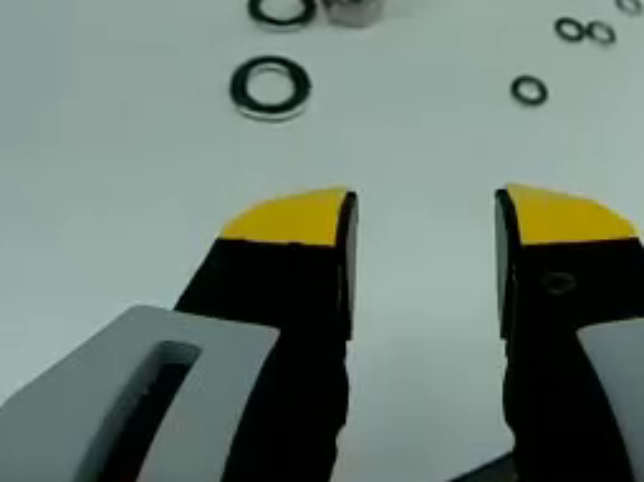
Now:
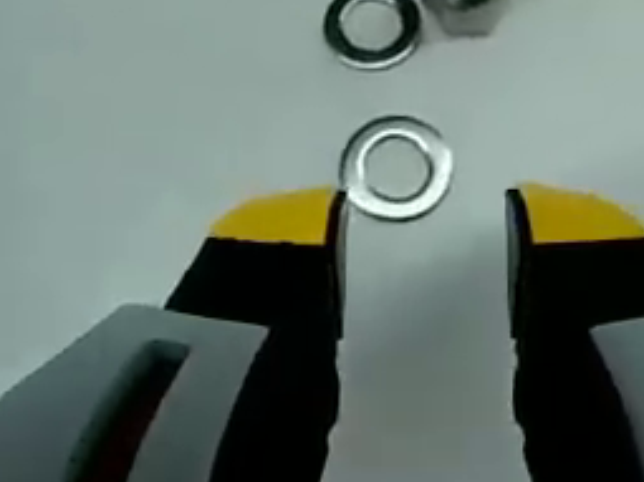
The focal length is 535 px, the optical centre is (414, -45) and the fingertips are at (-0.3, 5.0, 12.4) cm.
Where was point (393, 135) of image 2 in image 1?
[273, 69]
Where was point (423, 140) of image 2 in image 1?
[294, 76]
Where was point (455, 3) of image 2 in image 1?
out of view
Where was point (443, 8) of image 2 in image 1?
[332, 2]
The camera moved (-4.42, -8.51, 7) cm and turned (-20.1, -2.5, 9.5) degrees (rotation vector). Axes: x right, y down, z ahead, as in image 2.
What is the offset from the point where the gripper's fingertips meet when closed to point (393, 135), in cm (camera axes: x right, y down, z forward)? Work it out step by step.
In image 1: (273, 69)
Lens distortion: small
Corrected for the turn = (273, 69) rotated by (20.1, 2.5, -9.5) degrees = (305, -101)
Disparity in y = -101 - 135 = -236 px
Pixels from centre = -101 - (-45) = -56 px
Depth = (focal length × move down - pixels from centre × move ahead) / disparity = (535 × (-8.51) - (-56) × 7) / (-236) = (-4552.85 - (-392)) / (-236) = -4160.85 / (-236) = 17.6 cm
Right of the camera ≈ -0.7 cm
Down from the camera ≈ 6.2 cm
Offset = (right, down, depth) - fingertips = (-0.7, 6.2, 17.6) - (-0.3, 5.0, 12.4) = (-0.4, 1.2, 5.2) cm
If I closed now, would that point be between the fingertips? no
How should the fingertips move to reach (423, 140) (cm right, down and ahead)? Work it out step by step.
In image 1: (294, 76)
Lens distortion: small
Corrected for the turn = (294, 76) rotated by (20.1, 2.5, -9.5) degrees = (326, -98)
Disparity in y = -98 - 140 = -238 px
Pixels from centre = -98 - (-45) = -53 px
Depth = (focal length × move down - pixels from centre × move ahead) / disparity = (535 × (-8.51) - (-53) × 7) / (-238) = (-4552.85 - (-371)) / (-238) = -4181.85 / (-238) = 17.6 cm
Right of the camera ≈ 0.3 cm
Down from the camera ≈ 6.3 cm
Offset = (right, down, depth) - fingertips = (0.3, 6.3, 17.6) - (-0.3, 5.0, 12.4) = (0.6, 1.3, 5.2) cm
If I closed now, would that point be between the fingertips? no
